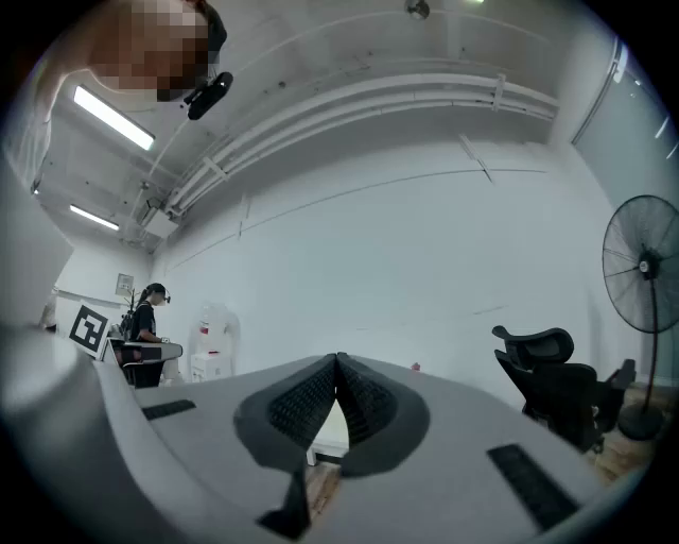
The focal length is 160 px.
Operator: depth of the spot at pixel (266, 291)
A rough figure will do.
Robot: 1.26 meters.
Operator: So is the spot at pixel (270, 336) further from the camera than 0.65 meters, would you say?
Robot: Yes.
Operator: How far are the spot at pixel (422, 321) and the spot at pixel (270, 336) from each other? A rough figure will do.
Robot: 1.09 meters.
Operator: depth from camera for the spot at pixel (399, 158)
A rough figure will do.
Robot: 1.20 meters.
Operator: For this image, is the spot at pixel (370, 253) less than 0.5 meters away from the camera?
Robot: No.
